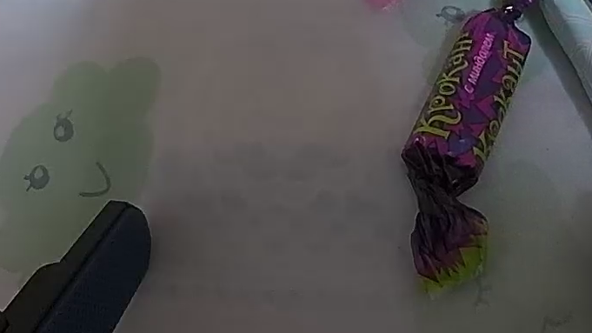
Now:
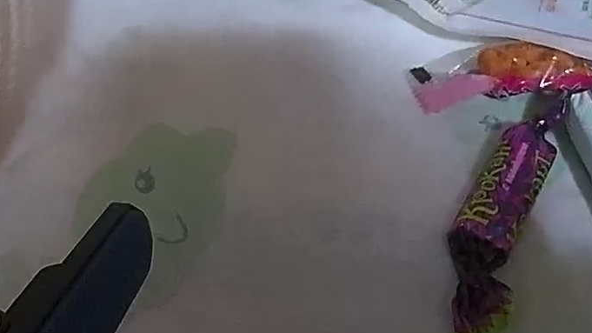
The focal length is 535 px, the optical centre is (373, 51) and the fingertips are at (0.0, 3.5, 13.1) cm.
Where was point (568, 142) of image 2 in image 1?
[544, 28]
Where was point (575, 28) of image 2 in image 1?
out of view
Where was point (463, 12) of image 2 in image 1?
out of view
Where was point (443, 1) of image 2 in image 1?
out of view
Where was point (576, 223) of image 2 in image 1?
[560, 126]
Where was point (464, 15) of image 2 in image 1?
out of view
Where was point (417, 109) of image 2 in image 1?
[362, 7]
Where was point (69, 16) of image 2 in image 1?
out of view
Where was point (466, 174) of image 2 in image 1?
[423, 77]
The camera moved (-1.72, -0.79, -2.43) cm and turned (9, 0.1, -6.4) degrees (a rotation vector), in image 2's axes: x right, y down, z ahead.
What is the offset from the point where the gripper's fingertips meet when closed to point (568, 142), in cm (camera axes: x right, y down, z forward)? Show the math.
Match in image 1: (544, 28)
Lens distortion: too large to triangulate
Depth by eye ≈ 16.7 cm
Right of the camera ≈ 6.4 cm
Down from the camera ≈ 3.0 cm
From the fingertips = (right, down, depth) − fingertips = (6.4, 3.0, 16.7) − (0.0, 3.5, 13.1) = (6.4, -0.5, 3.6) cm
Would closing now pinch that exact spot? no
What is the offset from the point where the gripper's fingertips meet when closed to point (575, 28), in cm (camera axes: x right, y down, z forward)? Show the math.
Match in image 1: out of view, so can't triangulate
Depth by eye ≈ 17.5 cm
Right of the camera ≈ 6.9 cm
Down from the camera ≈ -0.8 cm
From the fingertips = (right, down, depth) − fingertips = (6.9, -0.8, 17.5) − (0.0, 3.5, 13.1) = (6.9, -4.3, 4.4) cm
Would closing now pinch that exact spot? no
